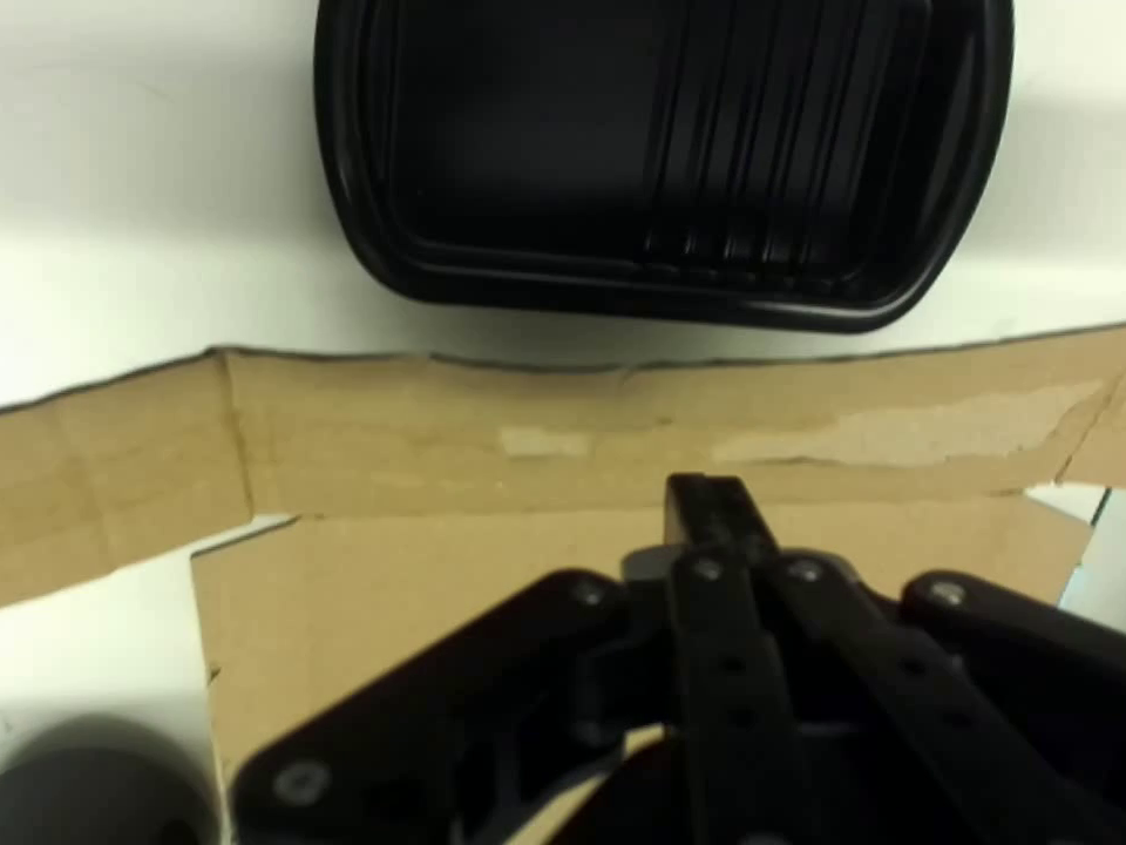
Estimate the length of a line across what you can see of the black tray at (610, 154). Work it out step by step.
Real size ≈ 24.8 cm
Edge pixels: (324, 166), (991, 166)
Size in the image = 991 - 324 = 667 px
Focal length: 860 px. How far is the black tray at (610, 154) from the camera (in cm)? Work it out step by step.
Distance from the camera = focal length · real size / size in the image = 860 · 24.8 / 667 = 32.0 cm
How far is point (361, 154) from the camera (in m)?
0.30
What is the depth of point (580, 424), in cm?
19.9
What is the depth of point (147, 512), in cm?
19.0
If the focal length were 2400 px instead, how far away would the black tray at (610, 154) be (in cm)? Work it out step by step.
Distance from the camera = focal length · real size / size in the image = 2400 · 24.8 / 667 = 89.2 cm
